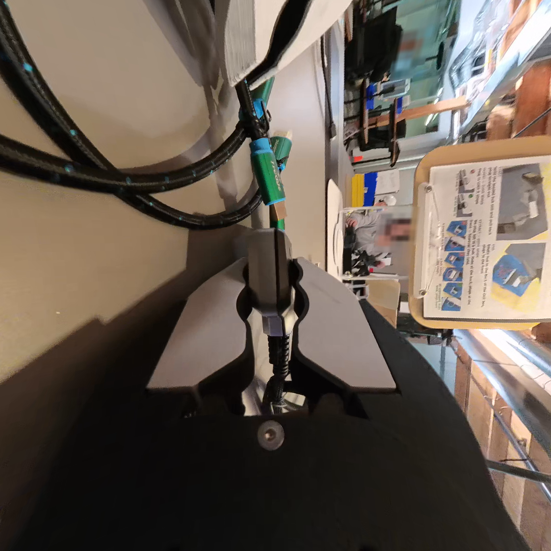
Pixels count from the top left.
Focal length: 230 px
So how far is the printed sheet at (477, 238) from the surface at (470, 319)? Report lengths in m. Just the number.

0.153

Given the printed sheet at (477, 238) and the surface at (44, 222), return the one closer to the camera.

surface at (44, 222)

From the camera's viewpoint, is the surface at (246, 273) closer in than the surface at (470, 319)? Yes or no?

yes

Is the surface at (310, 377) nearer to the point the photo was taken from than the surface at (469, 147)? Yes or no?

yes

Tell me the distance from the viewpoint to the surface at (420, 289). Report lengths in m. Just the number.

0.436

